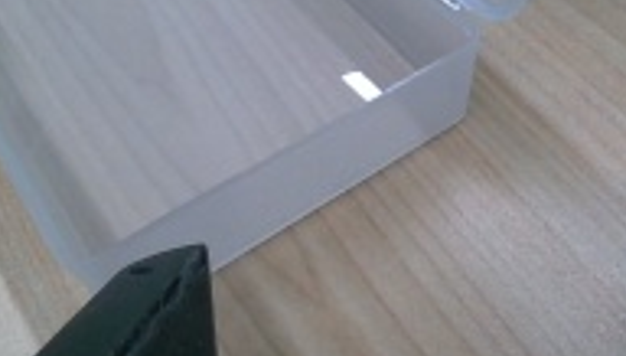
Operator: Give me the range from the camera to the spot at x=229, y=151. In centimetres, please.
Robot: 12.7 cm.
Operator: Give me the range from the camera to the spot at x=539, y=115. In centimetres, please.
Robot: 12.4 cm.
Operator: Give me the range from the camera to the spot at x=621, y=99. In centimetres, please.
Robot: 12.4 cm.
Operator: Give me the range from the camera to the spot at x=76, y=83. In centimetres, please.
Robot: 14.0 cm.
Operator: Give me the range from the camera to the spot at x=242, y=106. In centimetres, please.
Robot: 13.3 cm.
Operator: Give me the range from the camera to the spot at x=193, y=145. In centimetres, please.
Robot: 12.9 cm.
